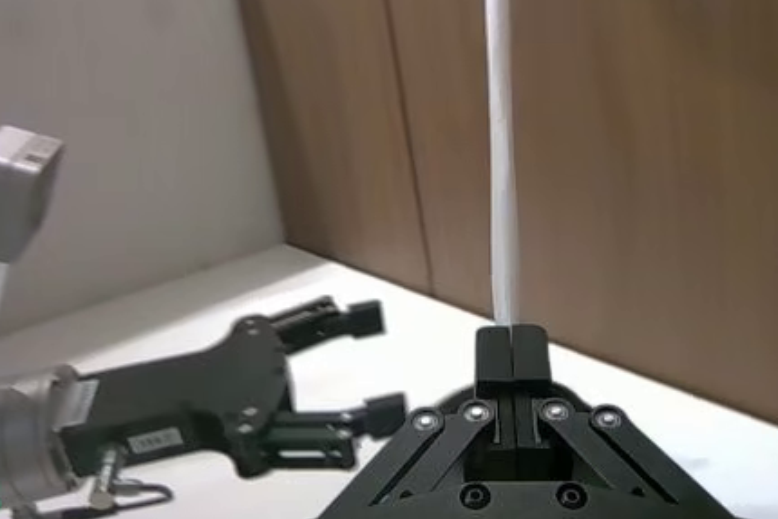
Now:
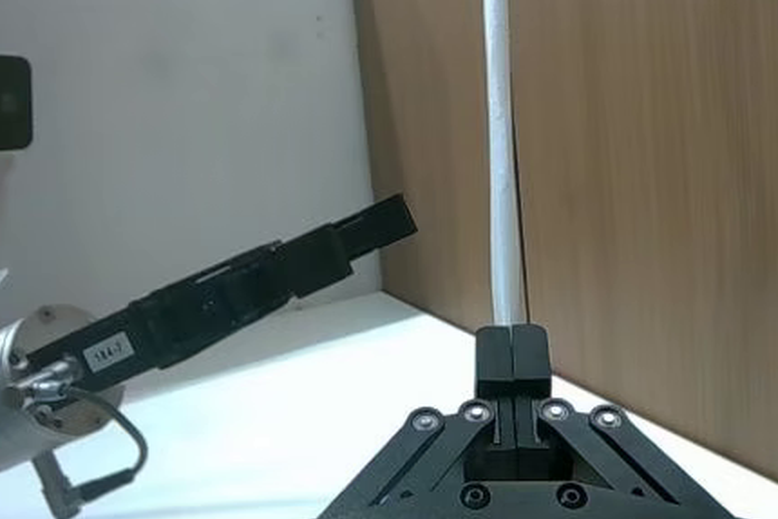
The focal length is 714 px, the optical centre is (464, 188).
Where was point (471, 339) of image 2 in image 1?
[377, 278]
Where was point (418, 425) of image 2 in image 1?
on the gripper
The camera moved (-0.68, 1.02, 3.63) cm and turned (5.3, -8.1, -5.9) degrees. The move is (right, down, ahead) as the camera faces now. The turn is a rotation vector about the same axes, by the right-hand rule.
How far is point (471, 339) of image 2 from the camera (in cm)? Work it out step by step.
Same point in image 1: (377, 278)
Lens distortion: small
Corrected for the turn = (377, 278) rotated by (-5.3, 8.1, 5.9) degrees = (465, 341)
Shift in x = 465 - 471 = -6 px, too small to triangulate
Estimated depth ≈ 78.0 cm
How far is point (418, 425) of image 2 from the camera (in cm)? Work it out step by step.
Same point in image 1: it moves with the camera, so can't triangulate
Estimated depth ≈ 14.5 cm
